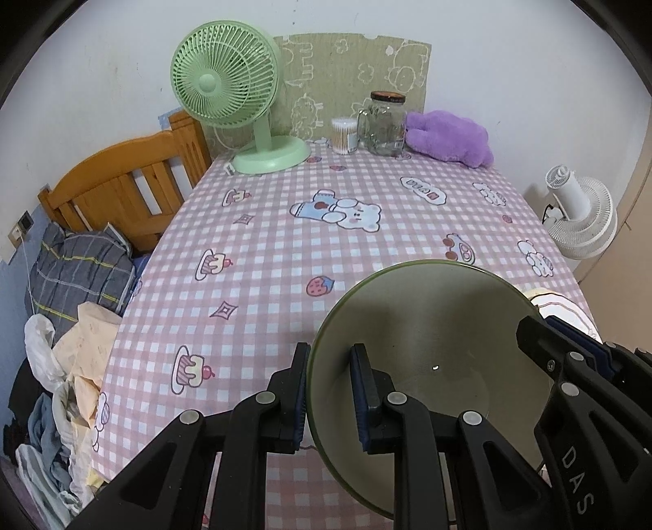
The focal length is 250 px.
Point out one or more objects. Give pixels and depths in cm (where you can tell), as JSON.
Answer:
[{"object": "pink checked table", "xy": [326, 252], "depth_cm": 31.1}, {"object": "purple plush", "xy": [448, 136], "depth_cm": 43.9}, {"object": "glass jar", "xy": [385, 122]}, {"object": "cotton-swab tub", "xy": [344, 134], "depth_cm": 45.0}, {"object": "green fan", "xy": [244, 93], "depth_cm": 28.6}]

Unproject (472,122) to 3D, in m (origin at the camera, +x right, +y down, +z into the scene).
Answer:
(0.344, -0.387, 0.431)

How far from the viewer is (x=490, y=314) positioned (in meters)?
0.122

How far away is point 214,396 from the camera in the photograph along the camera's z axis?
20.7 centimetres

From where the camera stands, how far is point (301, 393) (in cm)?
8.5

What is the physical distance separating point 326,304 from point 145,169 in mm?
710

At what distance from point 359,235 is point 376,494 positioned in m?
0.298

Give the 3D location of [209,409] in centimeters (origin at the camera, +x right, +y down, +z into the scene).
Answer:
(-11.4, 11.9, 19.9)

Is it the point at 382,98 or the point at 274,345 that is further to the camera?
the point at 382,98

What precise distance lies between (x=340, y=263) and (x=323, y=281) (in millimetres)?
33

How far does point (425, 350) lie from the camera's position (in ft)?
0.476

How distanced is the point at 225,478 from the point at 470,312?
0.140 metres

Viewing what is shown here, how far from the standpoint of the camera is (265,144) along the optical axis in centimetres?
45.9

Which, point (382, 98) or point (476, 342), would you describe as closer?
point (476, 342)

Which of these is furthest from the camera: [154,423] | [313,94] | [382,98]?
[313,94]

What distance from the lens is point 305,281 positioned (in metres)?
0.287

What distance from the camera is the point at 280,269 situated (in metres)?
0.298

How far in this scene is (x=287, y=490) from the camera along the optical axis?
0.157 meters
